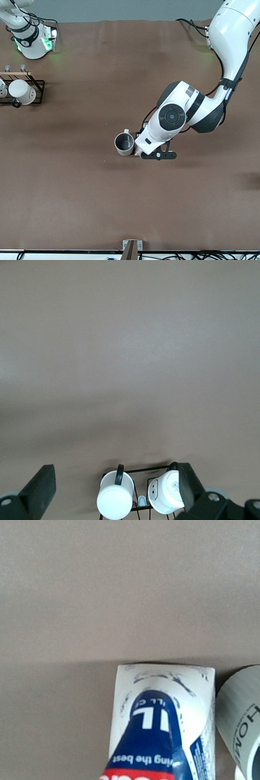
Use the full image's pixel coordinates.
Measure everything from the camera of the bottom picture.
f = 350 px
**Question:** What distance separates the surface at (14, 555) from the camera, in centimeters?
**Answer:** 26.3 cm.

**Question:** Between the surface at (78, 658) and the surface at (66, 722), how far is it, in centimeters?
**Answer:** 5.6 cm.

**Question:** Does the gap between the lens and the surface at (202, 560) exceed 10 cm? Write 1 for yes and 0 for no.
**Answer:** 1

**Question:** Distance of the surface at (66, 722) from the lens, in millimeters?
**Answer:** 287 mm.

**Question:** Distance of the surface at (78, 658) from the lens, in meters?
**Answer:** 0.277 m.

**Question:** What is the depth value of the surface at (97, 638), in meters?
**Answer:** 0.274 m.

